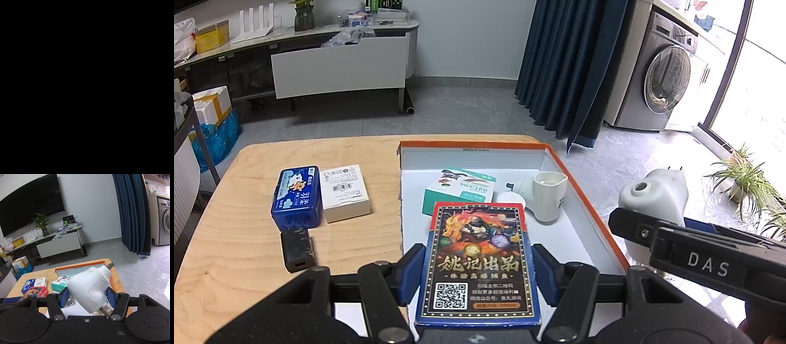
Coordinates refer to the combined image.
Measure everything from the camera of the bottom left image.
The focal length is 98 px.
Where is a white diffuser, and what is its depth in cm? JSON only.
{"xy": [90, 288], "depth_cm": 11.5}
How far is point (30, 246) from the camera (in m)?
1.363
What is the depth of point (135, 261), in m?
1.110
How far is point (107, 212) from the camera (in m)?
1.479
